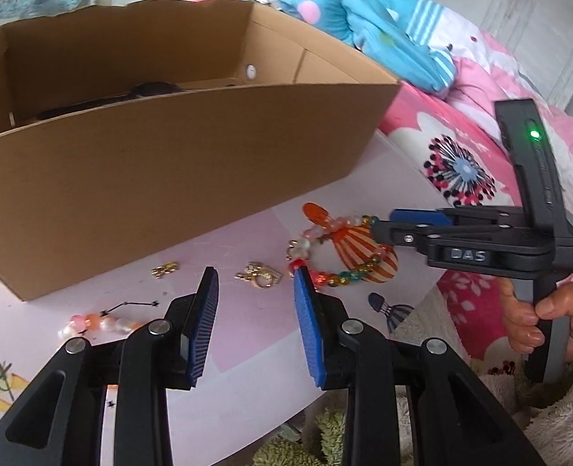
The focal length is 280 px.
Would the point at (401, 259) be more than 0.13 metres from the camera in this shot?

Yes.

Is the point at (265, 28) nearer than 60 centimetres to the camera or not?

Yes.

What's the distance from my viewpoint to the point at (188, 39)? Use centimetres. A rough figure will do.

Roughly 25 centimetres.

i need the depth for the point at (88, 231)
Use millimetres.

111 millimetres.

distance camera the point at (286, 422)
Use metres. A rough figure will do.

0.14 metres from the camera.

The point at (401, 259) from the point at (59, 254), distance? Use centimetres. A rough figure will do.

25 centimetres

